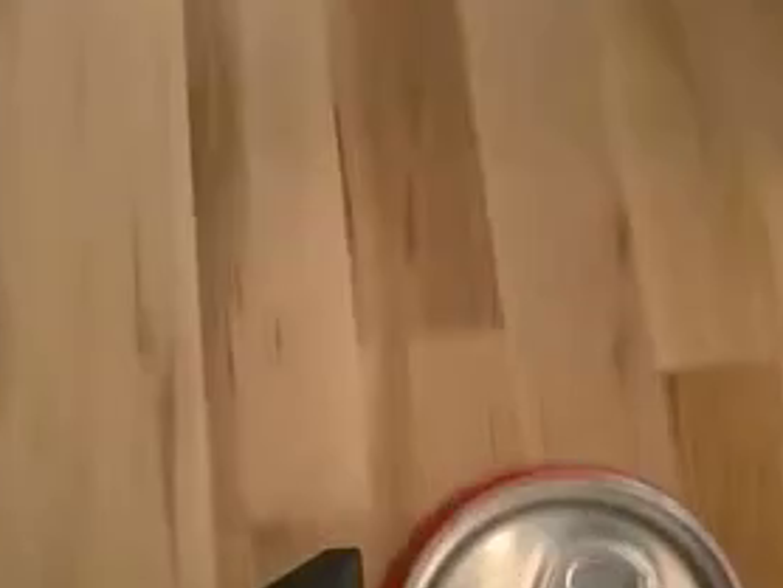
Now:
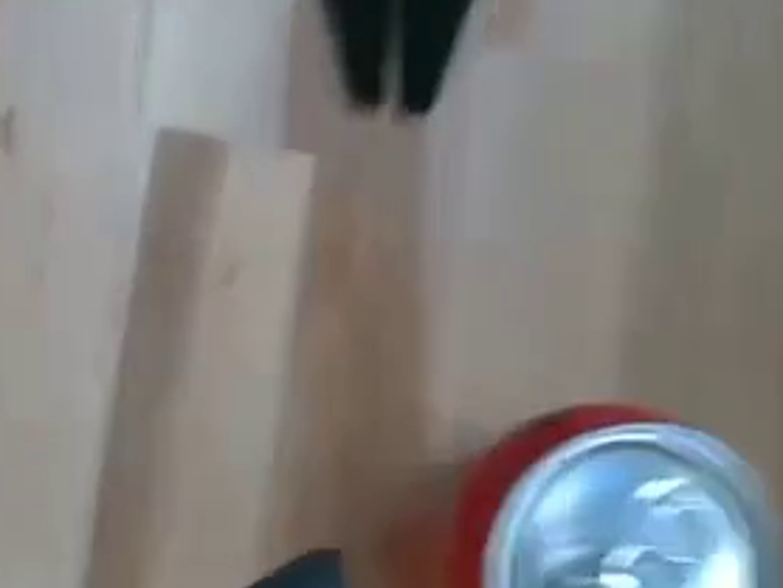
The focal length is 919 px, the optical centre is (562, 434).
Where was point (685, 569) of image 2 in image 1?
out of view
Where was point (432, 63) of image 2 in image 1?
moved
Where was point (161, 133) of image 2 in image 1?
out of view
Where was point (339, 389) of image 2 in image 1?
out of view
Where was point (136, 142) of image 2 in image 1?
out of view
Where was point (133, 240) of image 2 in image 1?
out of view
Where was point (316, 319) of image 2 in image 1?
out of view
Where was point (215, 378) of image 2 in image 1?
out of view
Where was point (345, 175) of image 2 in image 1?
out of view
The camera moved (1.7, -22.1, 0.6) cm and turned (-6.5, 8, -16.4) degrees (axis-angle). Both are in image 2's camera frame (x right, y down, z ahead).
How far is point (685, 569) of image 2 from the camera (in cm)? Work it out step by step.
Match in image 1: out of view, so can't triangulate
Estimated depth ≈ 16.5 cm
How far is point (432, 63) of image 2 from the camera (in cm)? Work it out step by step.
Match in image 1: it moved, so can't triangulate
Estimated depth ≈ 9.9 cm
